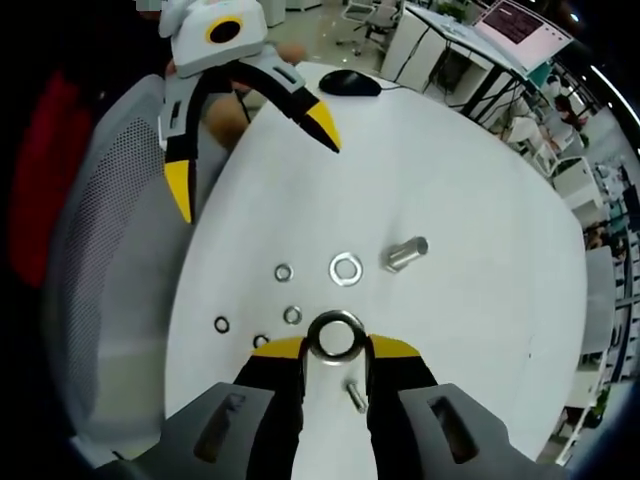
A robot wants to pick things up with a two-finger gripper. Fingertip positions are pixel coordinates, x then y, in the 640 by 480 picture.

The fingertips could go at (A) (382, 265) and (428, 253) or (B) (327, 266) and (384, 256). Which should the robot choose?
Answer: A

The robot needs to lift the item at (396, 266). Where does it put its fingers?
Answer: [[398, 226], [411, 281]]

